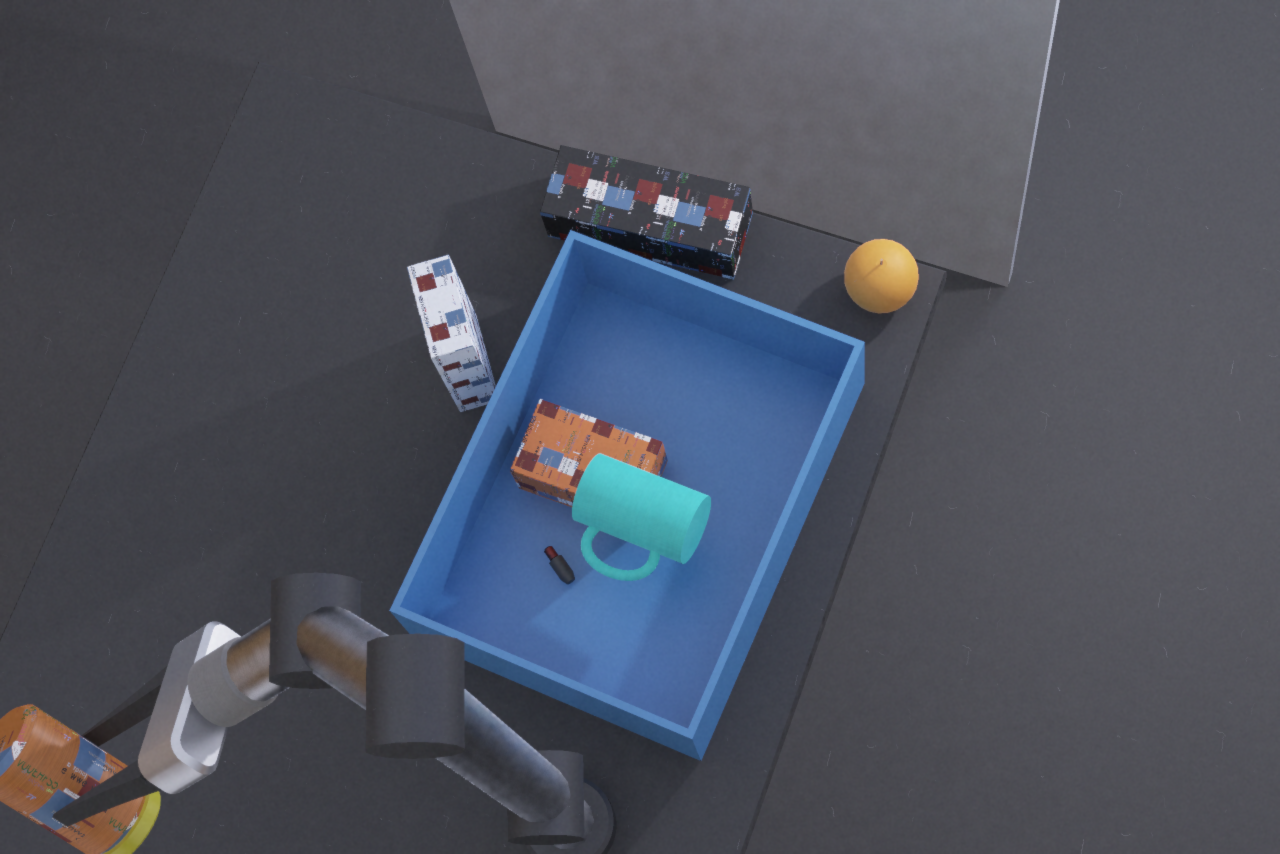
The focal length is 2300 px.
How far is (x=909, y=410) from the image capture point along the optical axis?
3152mm

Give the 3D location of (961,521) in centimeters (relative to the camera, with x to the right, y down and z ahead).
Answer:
(43.3, 12.7, 309.9)

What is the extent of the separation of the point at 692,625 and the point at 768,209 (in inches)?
46.54

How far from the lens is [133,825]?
1812 mm

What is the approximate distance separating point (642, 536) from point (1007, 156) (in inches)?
37.14

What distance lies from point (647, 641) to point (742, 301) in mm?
333

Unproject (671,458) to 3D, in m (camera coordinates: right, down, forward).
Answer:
(0.031, 0.031, 2.227)

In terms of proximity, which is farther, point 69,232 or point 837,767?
point 69,232

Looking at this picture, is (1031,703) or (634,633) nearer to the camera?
(634,633)

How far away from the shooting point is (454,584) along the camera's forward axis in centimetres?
220.8

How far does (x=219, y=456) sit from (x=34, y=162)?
1283mm

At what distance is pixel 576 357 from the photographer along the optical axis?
2.267 m

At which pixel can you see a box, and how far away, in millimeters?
[648, 211], 2238 millimeters

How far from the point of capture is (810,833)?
2993 millimetres

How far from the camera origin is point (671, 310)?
2256 millimetres

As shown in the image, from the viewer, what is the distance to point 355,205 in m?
2.341

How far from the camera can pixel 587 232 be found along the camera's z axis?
7.436ft

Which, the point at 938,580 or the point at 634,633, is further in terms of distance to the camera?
the point at 938,580
